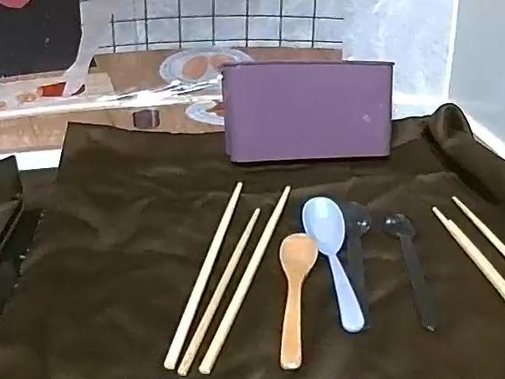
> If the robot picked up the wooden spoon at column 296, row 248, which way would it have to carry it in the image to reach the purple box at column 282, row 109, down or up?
up
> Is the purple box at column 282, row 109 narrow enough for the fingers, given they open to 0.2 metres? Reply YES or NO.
YES
